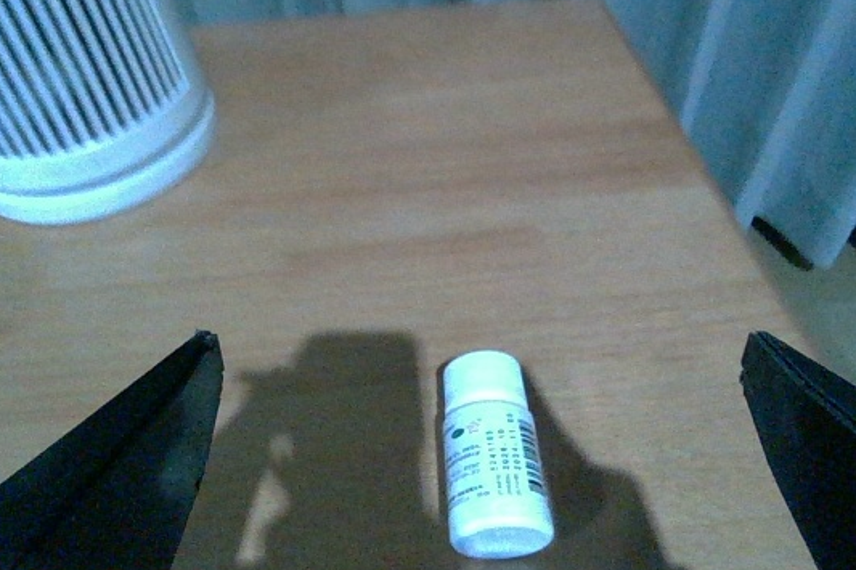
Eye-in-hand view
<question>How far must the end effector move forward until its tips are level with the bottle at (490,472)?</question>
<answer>~4.1 cm</answer>
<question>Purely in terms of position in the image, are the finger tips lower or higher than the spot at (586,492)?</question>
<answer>higher</answer>
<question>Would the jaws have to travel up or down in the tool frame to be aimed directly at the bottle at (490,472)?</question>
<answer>down</answer>
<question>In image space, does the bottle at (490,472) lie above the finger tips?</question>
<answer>no</answer>
